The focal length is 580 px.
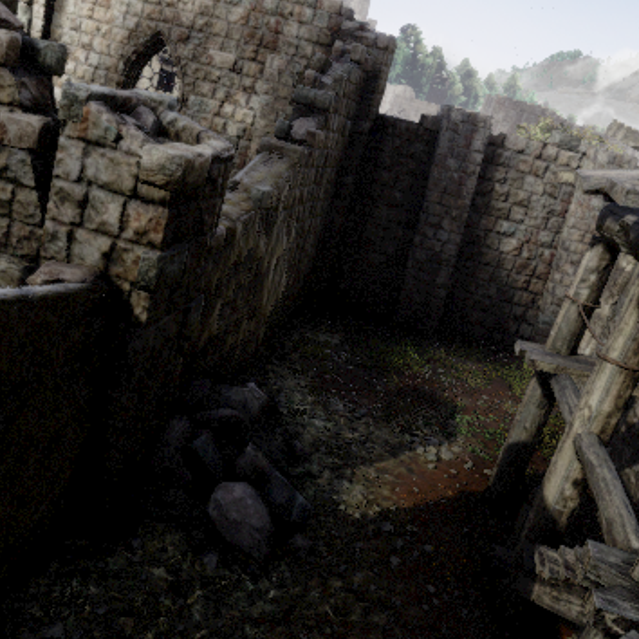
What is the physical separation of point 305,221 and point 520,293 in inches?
297

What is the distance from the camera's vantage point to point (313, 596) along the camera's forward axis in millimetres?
6924

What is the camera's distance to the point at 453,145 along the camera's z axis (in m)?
15.1

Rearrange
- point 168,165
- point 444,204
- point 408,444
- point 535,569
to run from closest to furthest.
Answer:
1. point 168,165
2. point 535,569
3. point 408,444
4. point 444,204

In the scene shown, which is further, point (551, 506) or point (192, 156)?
point (551, 506)

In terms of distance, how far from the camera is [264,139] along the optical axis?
11.0 metres

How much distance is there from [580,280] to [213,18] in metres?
12.1

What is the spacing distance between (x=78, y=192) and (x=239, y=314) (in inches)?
177

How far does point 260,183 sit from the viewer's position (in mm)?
10173

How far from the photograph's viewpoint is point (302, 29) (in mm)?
14249

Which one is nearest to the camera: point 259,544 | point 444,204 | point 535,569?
point 535,569

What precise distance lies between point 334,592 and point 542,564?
2376 millimetres

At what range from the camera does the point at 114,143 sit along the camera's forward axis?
5.70m

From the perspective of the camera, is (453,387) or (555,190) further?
(555,190)

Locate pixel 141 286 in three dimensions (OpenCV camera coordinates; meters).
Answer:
(-1.81, -0.37, 6.03)

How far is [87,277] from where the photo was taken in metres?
5.80

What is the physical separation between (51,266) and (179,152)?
1.65 metres

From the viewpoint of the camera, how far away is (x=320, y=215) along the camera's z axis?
46.8ft

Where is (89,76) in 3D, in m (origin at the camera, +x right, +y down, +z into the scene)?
(-6.58, -6.99, 16.09)

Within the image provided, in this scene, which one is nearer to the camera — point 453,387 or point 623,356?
point 623,356

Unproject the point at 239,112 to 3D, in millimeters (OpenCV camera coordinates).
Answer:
(-2184, -5675, 15265)

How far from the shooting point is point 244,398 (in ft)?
30.0

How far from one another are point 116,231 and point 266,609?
4253 mm
